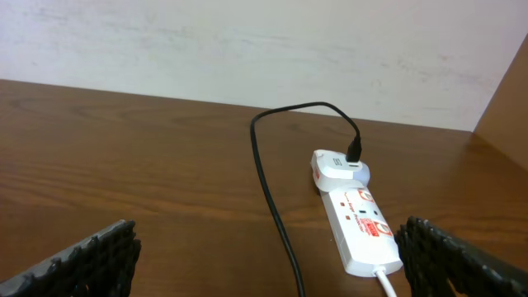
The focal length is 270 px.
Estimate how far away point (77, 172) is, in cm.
36.2
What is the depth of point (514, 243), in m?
0.342
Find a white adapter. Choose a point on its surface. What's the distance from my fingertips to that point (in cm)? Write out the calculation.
Where the fingertips would meet: pixel (261, 245), depth: about 9.5 cm
White adapter: pixel (367, 246), depth: about 28.5 cm
Forward = object depth - fingertip depth = 28.5 - 9.5 = 19.0 cm
Right of the fingertips: about 11.3 cm
Down from the fingertips: about 7.1 cm
Total distance = sqrt(forward^2 + right^2 + down^2) = sqrt(19.0^2 + 11.3^2 + 7.1^2) = 23.2 cm
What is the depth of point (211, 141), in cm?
46.5
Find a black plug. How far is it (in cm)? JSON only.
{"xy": [352, 156], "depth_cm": 37.3}
